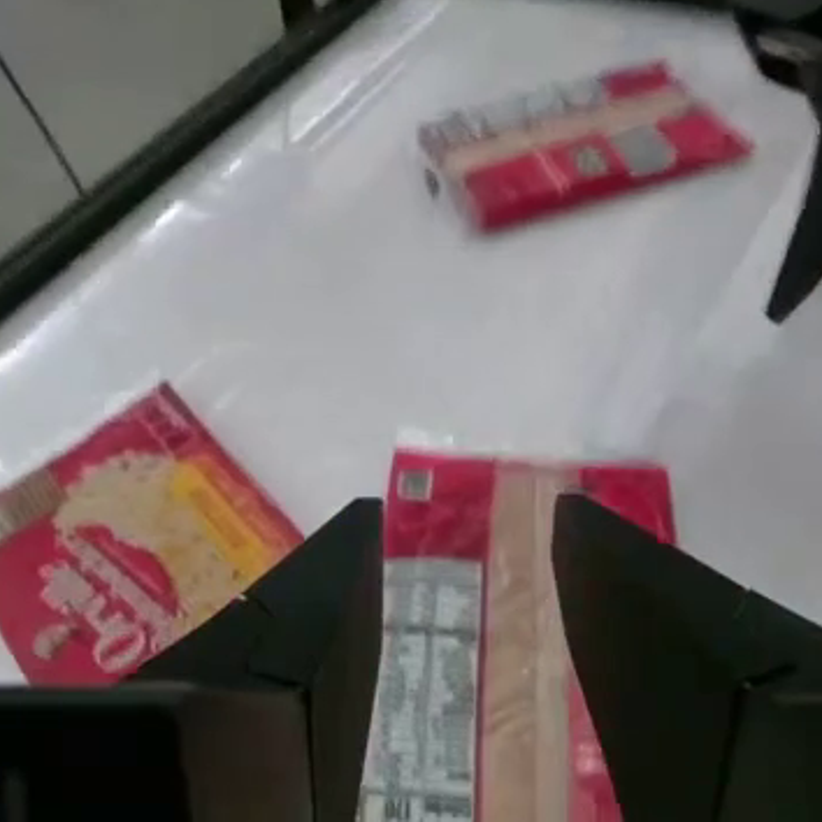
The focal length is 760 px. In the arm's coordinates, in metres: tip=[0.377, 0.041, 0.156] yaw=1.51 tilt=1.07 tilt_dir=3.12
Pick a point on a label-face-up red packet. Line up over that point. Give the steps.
Label-face-up red packet: at (481, 748)
Spot straight below the gripper: (472, 800)
Error right in the image ≈ 0.003 m
Error up in the image ≈ 0.014 m
Image right, in the arm's axes = (cos(yaw), sin(yaw)) = (cos(1.51), sin(1.51)) = (0.061, 0.998)
Image up, in the arm's axes = (-sin(yaw), cos(yaw)) = (-0.998, 0.061)
Move = error right * image right + error up * image up = 0.003 * (0.061, 0.998) + 0.014 * (-0.998, 0.061) = (-0.014, 0.004) m
New position = tip + move = (0.377, 0.041) + (-0.014, 0.004) = (0.363, 0.045) m
Distance to move = sqrt((-0.014)^2 + 0.004^2) = 0.015 m
Lined up before the move (within 0.02 m)? 0.015 < 0.02, so yes
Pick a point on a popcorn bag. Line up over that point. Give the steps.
Popcorn bag: at (110, 551)
Spot straight below the gripper: (472, 800)
Error right in the image ≈ -0.128 m
Error up in the image ≈ 0.086 m
Image right, in the arm's axes = (cos(yaw), sin(yaw)) = (cos(1.51), sin(1.51)) = (0.061, 0.998)
Image up, in the arm's axes = (-sin(yaw), cos(yaw)) = (-0.998, 0.061)
Move = error right * image right + error up * image up = -0.128 * (0.061, 0.998) + 0.086 * (-0.998, 0.061) = (-0.094, -0.122) m
New position = tip + move = (0.377, 0.041) + (-0.094, -0.122) = (0.283, -0.081) m
Distance to move = sqrt((-0.094)^2 + (-0.122)^2) = 0.154 m
Lined up before the move (within 0.02 m)? 0.154 >= 0.02, so no
